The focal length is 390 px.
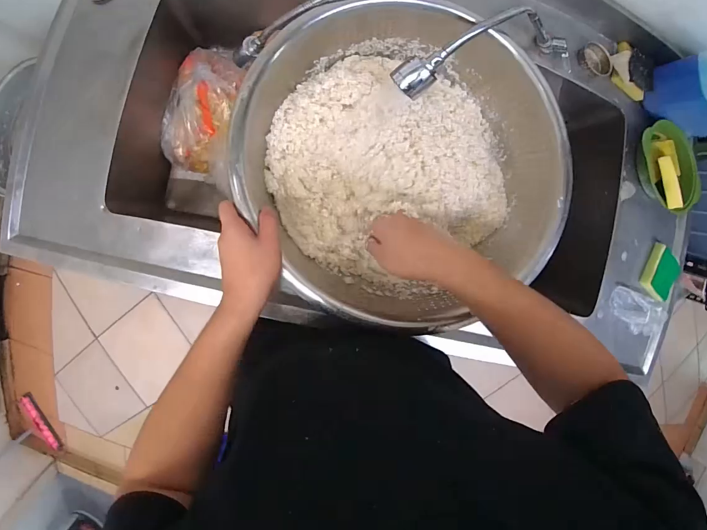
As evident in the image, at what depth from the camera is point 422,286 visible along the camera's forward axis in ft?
1.92

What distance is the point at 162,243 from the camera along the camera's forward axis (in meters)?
0.61

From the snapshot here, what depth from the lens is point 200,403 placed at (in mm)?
347

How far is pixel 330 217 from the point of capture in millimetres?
573

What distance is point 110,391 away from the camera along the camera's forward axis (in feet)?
4.91

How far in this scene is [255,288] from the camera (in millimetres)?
421

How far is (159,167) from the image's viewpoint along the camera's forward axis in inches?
30.80

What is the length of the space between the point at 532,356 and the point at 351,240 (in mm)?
324

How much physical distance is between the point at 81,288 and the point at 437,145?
1.65 m

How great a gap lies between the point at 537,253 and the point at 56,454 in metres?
2.41

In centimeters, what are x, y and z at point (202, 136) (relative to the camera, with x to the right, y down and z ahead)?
(-32.5, -28.7, 76.5)

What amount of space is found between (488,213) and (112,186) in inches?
26.46

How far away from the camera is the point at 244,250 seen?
434mm

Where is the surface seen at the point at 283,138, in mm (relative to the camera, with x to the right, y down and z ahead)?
(-97, -181, 522)

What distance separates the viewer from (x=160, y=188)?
32.10 inches

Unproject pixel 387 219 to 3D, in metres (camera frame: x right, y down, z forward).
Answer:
(0.043, -0.058, 0.487)

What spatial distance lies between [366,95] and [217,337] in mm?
377
